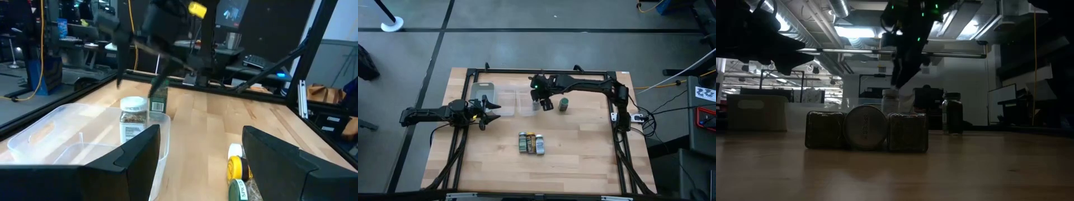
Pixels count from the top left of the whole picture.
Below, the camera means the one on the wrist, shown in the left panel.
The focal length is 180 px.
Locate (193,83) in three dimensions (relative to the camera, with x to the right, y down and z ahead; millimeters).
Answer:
(54, -82, 780)

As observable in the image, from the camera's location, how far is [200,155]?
37.4 centimetres

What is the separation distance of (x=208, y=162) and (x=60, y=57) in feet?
10.290

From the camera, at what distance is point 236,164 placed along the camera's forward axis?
295mm

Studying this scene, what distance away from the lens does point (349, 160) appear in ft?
1.385

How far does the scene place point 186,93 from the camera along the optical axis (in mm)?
713

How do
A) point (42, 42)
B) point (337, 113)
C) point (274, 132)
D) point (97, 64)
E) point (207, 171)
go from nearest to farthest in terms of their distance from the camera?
point (207, 171)
point (274, 132)
point (337, 113)
point (42, 42)
point (97, 64)

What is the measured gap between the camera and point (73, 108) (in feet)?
1.592

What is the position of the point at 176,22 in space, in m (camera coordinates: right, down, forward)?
(-0.007, -0.124, 0.280)

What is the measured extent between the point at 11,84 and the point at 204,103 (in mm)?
3362

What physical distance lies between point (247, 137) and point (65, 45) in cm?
273.8

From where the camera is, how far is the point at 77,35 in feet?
7.799

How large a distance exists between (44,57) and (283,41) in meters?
3.330

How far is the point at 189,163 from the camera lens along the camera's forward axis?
0.346 metres

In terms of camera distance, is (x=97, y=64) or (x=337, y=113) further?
(x=97, y=64)

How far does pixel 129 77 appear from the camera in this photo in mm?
788

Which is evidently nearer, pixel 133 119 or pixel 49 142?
pixel 133 119
